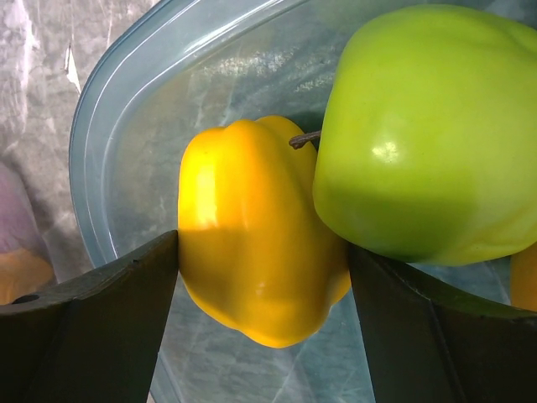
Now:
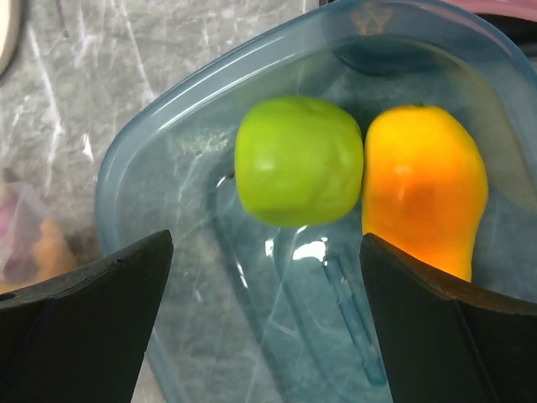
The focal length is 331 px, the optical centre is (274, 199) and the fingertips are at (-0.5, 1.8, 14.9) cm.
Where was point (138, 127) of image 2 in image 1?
[142, 44]
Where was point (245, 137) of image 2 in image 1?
[357, 85]
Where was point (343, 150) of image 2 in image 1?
out of view
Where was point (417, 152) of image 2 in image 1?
out of view
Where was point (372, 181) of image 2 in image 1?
out of view
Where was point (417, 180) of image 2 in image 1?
out of view
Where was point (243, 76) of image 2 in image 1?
out of view
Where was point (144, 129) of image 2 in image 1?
[153, 50]
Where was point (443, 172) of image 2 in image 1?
out of view
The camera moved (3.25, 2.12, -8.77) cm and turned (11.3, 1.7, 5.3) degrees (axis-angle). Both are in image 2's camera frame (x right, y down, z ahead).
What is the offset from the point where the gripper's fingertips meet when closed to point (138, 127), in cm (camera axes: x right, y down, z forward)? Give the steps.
In image 1: (142, 44)
Lens distortion: small
With the camera's turn undone = (142, 44) rotated by (-11.3, -1.7, -5.3) degrees = (129, 129)
Parallax in x = 129 - 138 = -9 px, too small to triangulate
Depth by eye ≈ 18.4 cm
Right of the camera = (x - centre x) × depth / focal length = (138 - 274) × 18.4 / 331 = -7.6 cm
Down from the camera = (y - centre y) × depth / focal length = (127 - 199) × 18.4 / 331 = -4.0 cm
From the fingertips = (right, down, depth) - fingertips = (-7.6, -4.0, 18.4) - (-0.5, 1.8, 14.9) = (-7.1, -5.8, 3.5) cm
Between the fingers? no
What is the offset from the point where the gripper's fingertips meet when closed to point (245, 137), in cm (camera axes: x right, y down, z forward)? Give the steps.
In image 1: (357, 85)
Lens distortion: small
With the camera's turn undone = (357, 85) rotated by (-11.3, -1.7, -5.3) degrees = (336, 148)
Parallax in x = 336 - 245 = 91 px
Pixels from centre = 336 - 274 = 62 px
Depth = (focal length × move right - pixels from centre × move ahead) / parallax = (331 × 3.25 - 62 × (-8.77)) / 91 = (1075.75 - (-543.74)) / 91 = 1619.49 / 91 = 17.8 cm
Right of the camera = (x - centre x) × depth / focal length = (245 - 274) × 17.8 / 331 = -1.6 cm
Down from the camera = (y - centre y) × depth / focal length = (137 - 199) × 17.8 / 331 = -3.3 cm
From the fingertips = (right, down, depth) - fingertips = (-1.6, -3.3, 17.8) - (-0.5, 1.8, 14.9) = (-1.1, -5.1, 2.9) cm
Between the fingers? no
